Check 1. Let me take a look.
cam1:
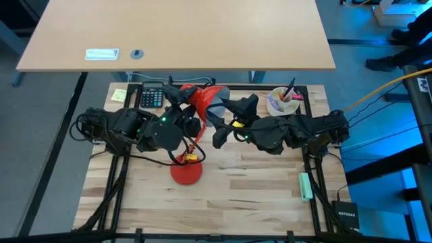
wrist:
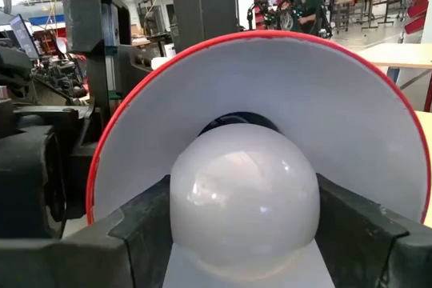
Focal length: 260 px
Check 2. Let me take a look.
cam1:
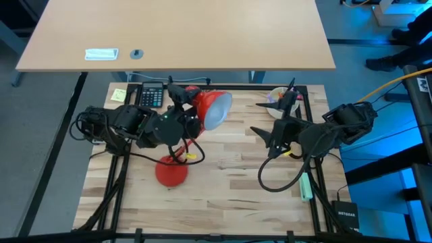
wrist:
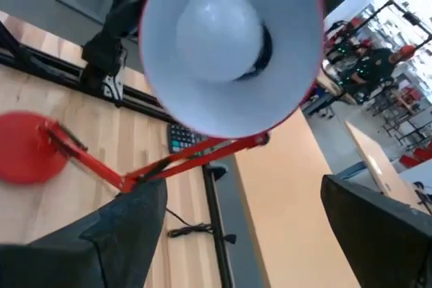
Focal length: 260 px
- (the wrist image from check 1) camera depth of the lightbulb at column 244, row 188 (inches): 3.1
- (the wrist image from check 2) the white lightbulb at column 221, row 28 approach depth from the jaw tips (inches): 3.7
